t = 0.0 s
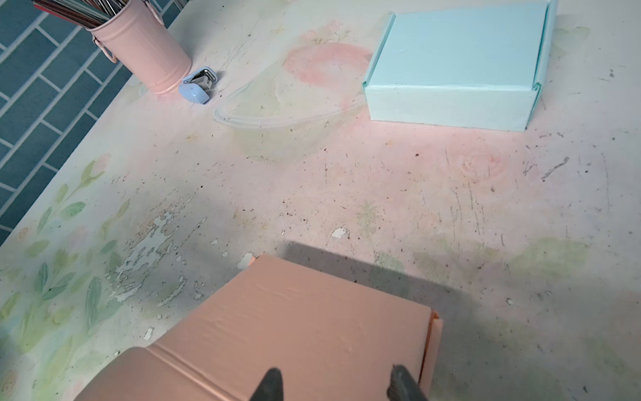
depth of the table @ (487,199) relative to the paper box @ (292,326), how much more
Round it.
The table @ (487,199) is more remote from the camera than the paper box @ (292,326) by 6 cm.
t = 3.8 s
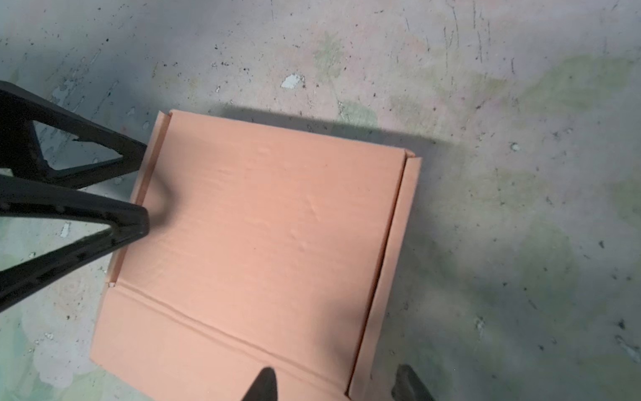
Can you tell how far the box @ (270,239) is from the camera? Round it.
Seen from the camera, the box @ (270,239) lies at a depth of 14 cm.
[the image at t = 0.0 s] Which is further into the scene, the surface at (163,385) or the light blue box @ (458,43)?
Of the surface at (163,385) and the light blue box @ (458,43), the camera is farther from the light blue box @ (458,43).
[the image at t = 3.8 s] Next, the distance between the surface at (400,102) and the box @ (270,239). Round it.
Between the surface at (400,102) and the box @ (270,239), the distance is 11 cm.
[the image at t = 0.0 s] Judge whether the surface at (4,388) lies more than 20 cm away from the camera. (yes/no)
yes
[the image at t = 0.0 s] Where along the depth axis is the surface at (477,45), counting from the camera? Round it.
The surface at (477,45) sits 26 cm from the camera.
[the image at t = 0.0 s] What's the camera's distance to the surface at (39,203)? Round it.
The image puts the surface at (39,203) at a depth of 52 cm.
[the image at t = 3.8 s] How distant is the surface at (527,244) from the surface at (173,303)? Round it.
The real-world distance between the surface at (173,303) and the surface at (527,244) is approximately 18 cm.
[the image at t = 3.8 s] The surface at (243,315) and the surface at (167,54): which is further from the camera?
Depth comparison of the surface at (243,315) and the surface at (167,54): the farther is the surface at (167,54).
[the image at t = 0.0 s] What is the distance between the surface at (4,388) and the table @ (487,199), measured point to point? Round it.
The direct distance between the surface at (4,388) and the table @ (487,199) works out to 57 cm.
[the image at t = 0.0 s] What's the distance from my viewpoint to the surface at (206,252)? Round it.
Relative to the camera, the surface at (206,252) sits at a depth of 32 cm.
